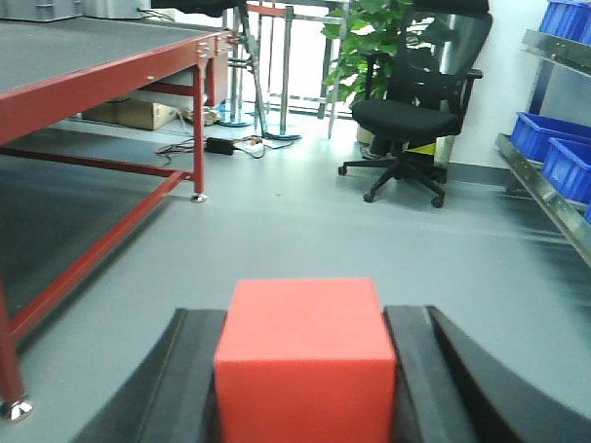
<question>What is the distance between the camera and the spot at pixel (35, 247)?
1. 90 cm
2. 188 cm
3. 395 cm
4. 830 cm</question>
<answer>2</answer>
<question>how far away is the spot at pixel (195, 416) from the camera in this shot
1. 8 cm
2. 4 cm
3. 31 cm
4. 16 cm</question>
<answer>1</answer>
<question>Roughly how much farther back than the spot at pixel (247, 192) is the spot at pixel (250, 162)?
1. 50 cm
2. 92 cm</question>
<answer>1</answer>
<question>what is distance of the spot at pixel (384, 194) to the camera
1. 168 cm
2. 289 cm
3. 98 cm</question>
<answer>2</answer>
